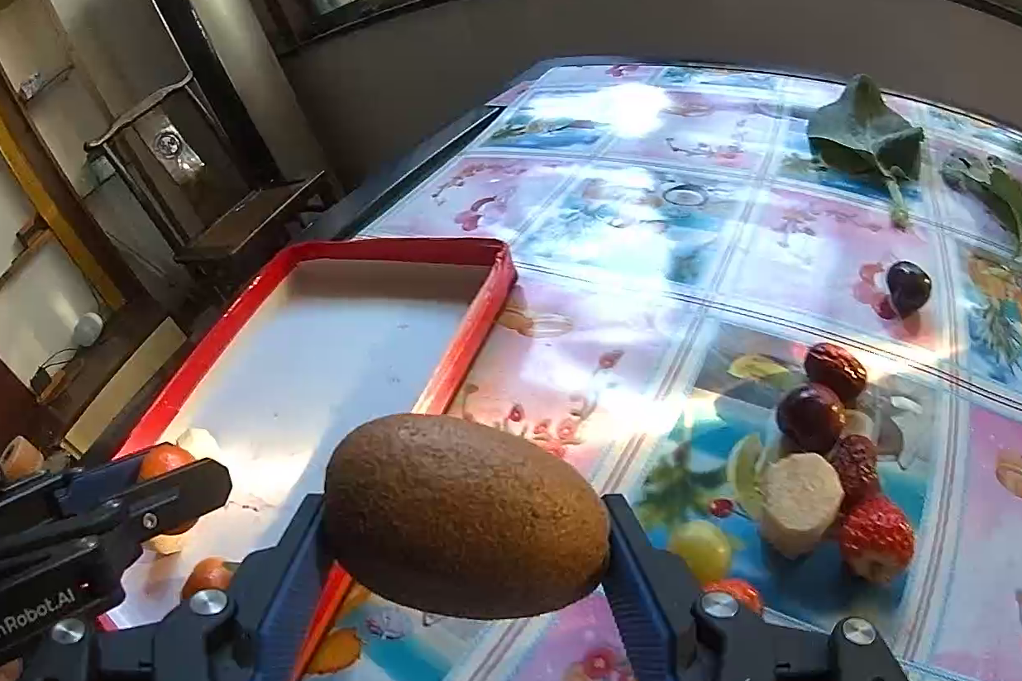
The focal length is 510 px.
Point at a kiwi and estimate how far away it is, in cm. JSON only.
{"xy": [451, 516], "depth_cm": 9.3}
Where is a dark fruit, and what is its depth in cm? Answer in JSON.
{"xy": [809, 416], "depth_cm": 16.0}
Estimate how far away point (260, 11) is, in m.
1.466
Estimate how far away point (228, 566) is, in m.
0.189
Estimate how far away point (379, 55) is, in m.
1.450
